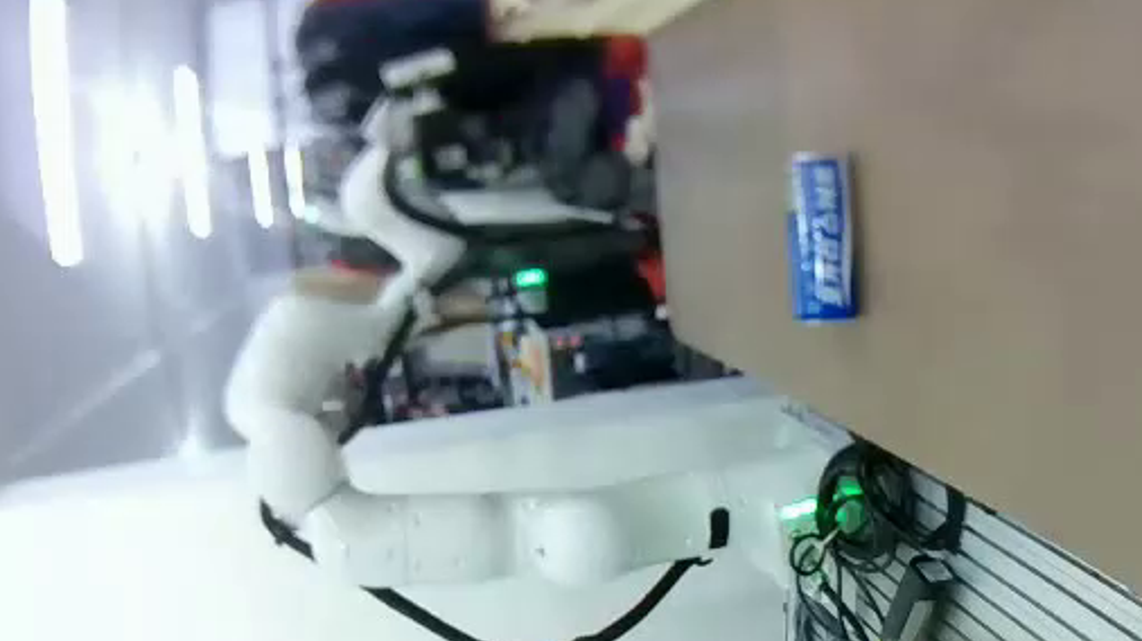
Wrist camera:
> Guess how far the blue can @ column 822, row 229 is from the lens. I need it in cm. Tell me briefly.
In camera coordinates, the blue can @ column 822, row 229 has a depth of 60.4 centimeters.
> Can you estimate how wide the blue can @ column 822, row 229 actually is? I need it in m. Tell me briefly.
To grasp the blue can @ column 822, row 229, the gripper must open about 0.049 meters.
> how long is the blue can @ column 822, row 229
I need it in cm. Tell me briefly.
Tip to tip, the blue can @ column 822, row 229 measures about 12.9 centimeters.
